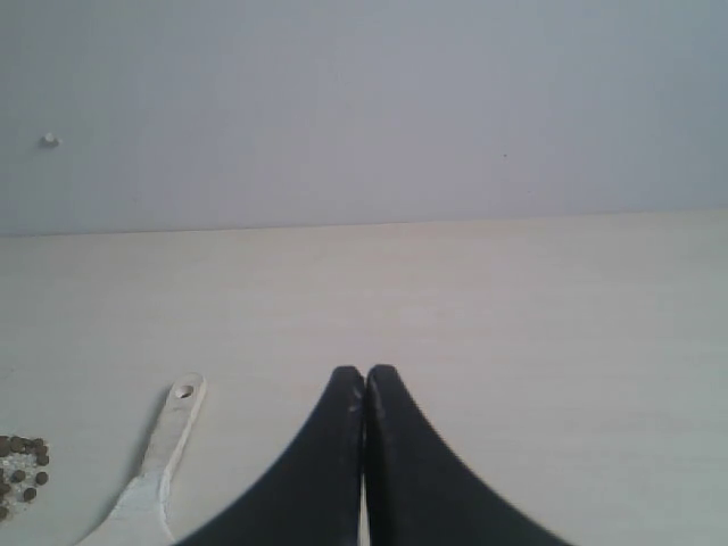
The distance from the camera to the spot at pixel column 540, row 131 is 634 millimeters.
Looking through the camera, the spot at pixel column 489, row 172 is about 664 millimeters away.
Between the spot at pixel column 48, row 471 and the spot at pixel column 687, row 117, the one that lies farther from the camera is the spot at pixel column 687, row 117.
The straight-line distance between the spot at pixel column 48, row 471 and the spot at pixel column 507, row 405 is 316 millimeters.
The camera depth at the spot at pixel column 315, row 39 is 603 millimeters.
The camera sees the spot at pixel column 336, row 456 at a depth of 81 millimeters.
